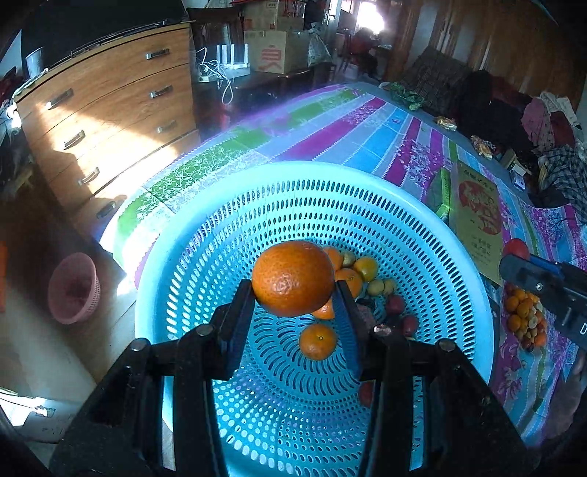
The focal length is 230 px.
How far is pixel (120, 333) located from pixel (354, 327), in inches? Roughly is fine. 36 inches
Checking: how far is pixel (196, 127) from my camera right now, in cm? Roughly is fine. 103 centimetres
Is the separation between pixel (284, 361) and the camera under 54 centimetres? yes
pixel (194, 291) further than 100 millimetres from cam yes
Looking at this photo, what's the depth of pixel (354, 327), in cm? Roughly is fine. 8 centimetres
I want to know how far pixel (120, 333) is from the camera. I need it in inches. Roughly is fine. 24 inches
